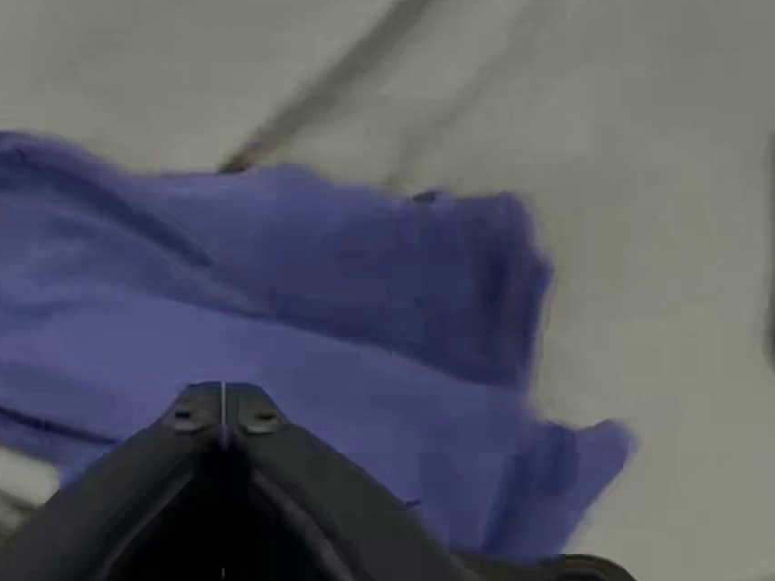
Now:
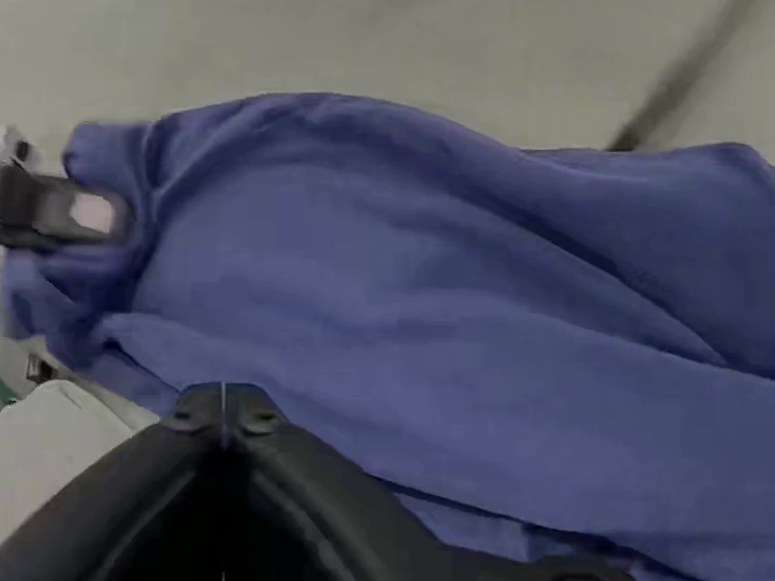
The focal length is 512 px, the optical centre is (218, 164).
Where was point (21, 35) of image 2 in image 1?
out of view
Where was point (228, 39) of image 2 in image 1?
out of view
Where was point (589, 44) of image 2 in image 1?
[217, 91]
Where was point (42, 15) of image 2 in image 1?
out of view
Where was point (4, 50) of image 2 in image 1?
out of view
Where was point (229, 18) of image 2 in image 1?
out of view
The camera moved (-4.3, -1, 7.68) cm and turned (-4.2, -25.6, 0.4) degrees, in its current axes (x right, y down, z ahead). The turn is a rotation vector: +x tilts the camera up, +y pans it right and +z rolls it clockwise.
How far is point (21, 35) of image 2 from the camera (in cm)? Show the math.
Same point in image 1: out of view, so can't triangulate
Depth by eye: about 66.8 cm
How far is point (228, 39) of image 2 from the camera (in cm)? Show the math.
Same point in image 1: out of view, so can't triangulate
Depth by eye: about 36.7 cm
